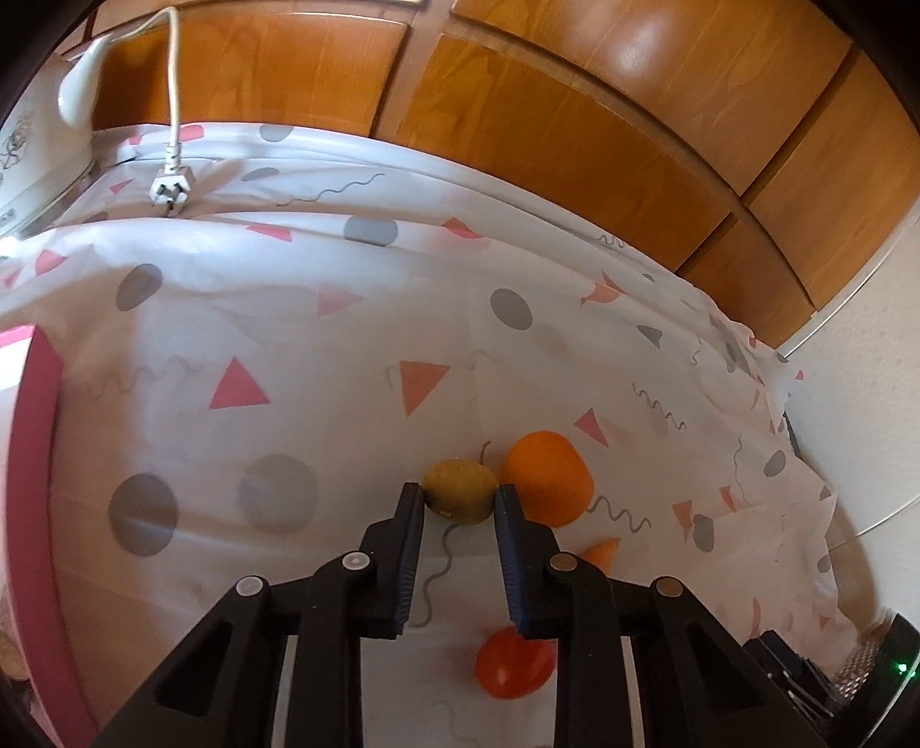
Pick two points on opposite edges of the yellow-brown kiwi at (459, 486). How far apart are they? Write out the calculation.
Actual size ≈ 2.4 cm
Edge pixels: (451, 521), (466, 459)
Apparent size = √((466 - 451)² + (521 - 459)²) = 64 px
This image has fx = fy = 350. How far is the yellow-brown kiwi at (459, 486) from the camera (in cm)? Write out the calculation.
Distance = focal length · actual size / apparent size = 350 · 2.4 / 64 = 13.1 cm
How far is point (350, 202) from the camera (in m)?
0.207
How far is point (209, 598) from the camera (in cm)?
8.0
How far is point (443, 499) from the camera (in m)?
0.123
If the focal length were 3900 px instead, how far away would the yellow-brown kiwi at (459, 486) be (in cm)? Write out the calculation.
Distance = focal length · actual size / apparent size = 3900 · 2.4 / 64 = 146.2 cm
